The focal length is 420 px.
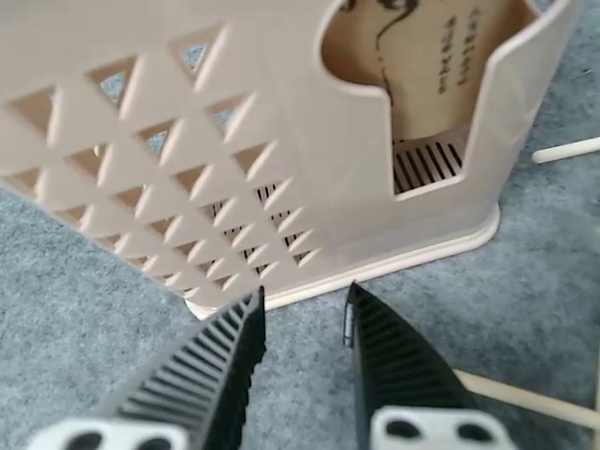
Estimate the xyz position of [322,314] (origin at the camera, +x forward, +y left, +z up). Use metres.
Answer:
(0.183, -0.010, -0.038)

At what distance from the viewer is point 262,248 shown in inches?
5.70

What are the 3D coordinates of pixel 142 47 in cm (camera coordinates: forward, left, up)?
(7.2, 2.6, 3.0)

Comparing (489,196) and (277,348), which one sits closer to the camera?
(489,196)

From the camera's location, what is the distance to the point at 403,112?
109 millimetres

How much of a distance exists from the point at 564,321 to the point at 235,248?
12.6 cm

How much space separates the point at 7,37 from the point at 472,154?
0.368ft

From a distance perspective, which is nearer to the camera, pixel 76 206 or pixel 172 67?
pixel 172 67

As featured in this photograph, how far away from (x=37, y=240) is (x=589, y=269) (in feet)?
0.895

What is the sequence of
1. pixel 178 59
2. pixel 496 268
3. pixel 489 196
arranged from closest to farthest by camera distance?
pixel 178 59, pixel 489 196, pixel 496 268

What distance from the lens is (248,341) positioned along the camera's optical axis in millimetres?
109

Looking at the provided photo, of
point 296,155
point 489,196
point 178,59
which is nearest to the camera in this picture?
point 178,59

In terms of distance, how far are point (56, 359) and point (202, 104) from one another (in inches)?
6.92

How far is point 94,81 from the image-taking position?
0.251 feet

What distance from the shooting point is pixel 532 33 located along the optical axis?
90mm

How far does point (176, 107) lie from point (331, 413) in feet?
0.429

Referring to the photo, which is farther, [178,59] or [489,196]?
[489,196]

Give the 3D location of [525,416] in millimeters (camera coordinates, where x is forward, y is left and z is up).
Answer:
(149, -80, -67)

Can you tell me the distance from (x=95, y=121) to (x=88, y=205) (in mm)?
30

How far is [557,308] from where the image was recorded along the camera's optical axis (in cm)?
16.3

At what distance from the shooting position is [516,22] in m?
0.092

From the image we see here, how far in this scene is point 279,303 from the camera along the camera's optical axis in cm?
18.4

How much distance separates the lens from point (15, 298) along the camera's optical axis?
8.86 inches
